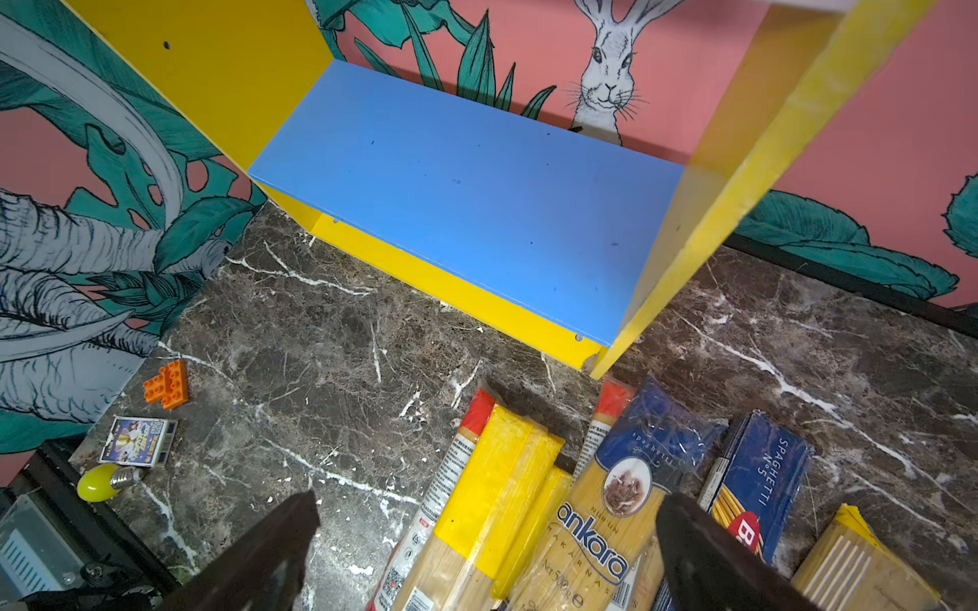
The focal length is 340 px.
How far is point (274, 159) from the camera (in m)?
0.45
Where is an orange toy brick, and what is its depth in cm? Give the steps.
Pixel: (172, 381)
Edges: (163, 367), (169, 409)
Apparent span = sqrt((169 - 163)**2 + (409 - 367)**2) = 42 px
Actual span ~ 6.2 cm
Distance = focal length * actual span / apparent span = 340 * 6.2 / 42 = 50.2 cm
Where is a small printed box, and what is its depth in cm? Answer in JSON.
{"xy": [138, 441], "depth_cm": 48.4}
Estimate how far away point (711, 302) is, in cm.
45.3
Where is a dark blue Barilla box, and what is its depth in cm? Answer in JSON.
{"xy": [757, 477], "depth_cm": 34.8}
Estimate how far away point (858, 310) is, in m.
0.42
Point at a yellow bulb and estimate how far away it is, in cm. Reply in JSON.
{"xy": [100, 482], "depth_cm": 45.6}
